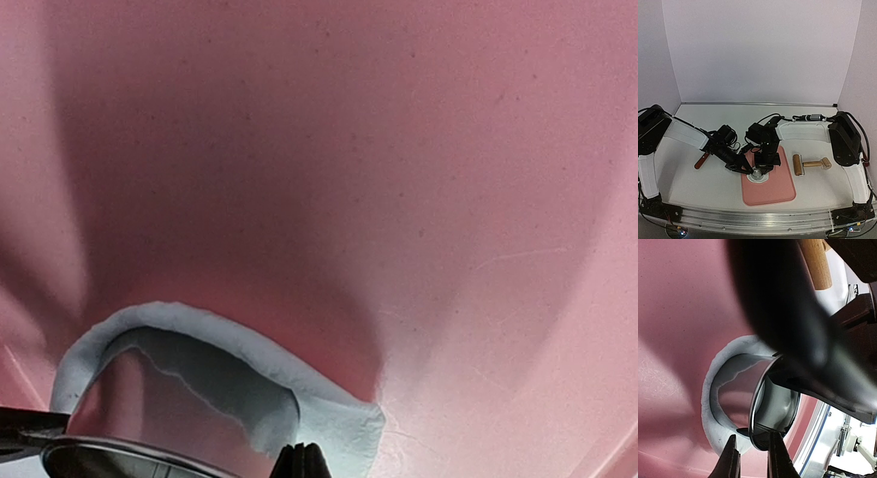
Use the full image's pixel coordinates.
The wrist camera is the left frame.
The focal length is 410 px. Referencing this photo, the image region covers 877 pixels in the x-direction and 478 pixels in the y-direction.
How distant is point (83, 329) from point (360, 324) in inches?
2.52

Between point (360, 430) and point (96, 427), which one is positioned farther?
point (360, 430)

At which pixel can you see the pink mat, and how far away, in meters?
(398,142), 0.059 meters

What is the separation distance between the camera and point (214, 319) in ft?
0.265

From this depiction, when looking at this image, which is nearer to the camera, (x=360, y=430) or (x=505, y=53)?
(x=505, y=53)

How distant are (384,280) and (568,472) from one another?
0.360ft

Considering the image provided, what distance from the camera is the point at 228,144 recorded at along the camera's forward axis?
61 mm

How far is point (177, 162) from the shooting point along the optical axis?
62 mm

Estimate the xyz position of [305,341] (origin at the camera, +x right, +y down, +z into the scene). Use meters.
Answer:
(-0.003, 0.021, 0.082)

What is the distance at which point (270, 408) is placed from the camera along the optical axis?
86 mm

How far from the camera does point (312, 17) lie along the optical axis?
5.0cm

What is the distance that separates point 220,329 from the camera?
82 millimetres

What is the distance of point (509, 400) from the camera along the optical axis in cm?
8.8

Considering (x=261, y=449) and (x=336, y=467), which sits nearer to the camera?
(x=261, y=449)

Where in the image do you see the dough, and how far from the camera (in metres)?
(323, 424), 0.095 metres

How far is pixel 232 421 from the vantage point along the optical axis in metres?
0.077

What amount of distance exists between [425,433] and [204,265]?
70 millimetres

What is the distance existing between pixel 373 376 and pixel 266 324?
1.04 inches

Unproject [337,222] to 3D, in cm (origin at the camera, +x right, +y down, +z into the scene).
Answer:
(0.3, -0.3, 6.7)
